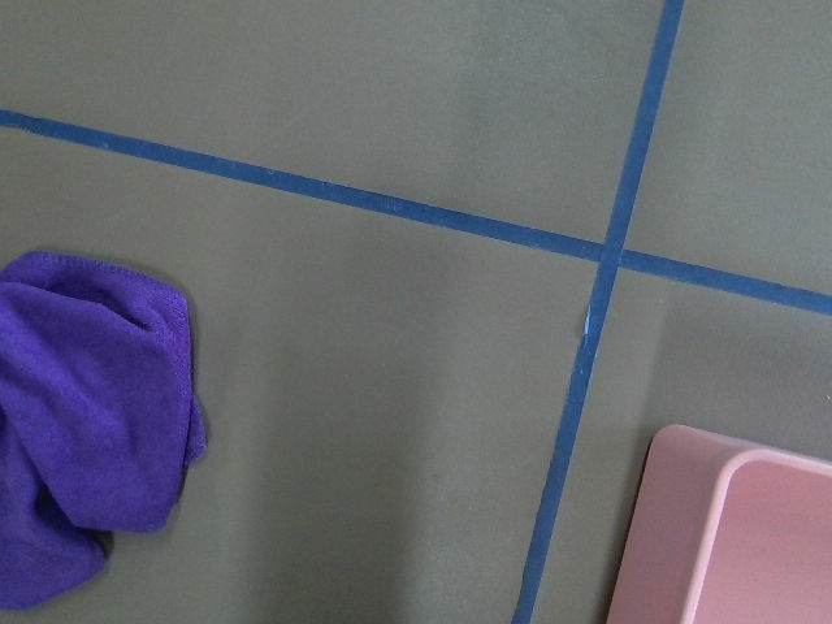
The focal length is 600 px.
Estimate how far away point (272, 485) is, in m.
0.336
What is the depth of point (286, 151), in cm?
33.3
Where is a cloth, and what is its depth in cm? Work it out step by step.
Position in the image: (102, 432)
Endpoints: (102, 263), (102, 566)
Apparent size = 566 - 263 = 303 px
Actual size ≈ 17.0 cm
Distance from the camera = focal length × actual size / apparent size = 600 × 17.0 / 303 = 33.7 cm
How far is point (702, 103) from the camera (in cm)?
31.7
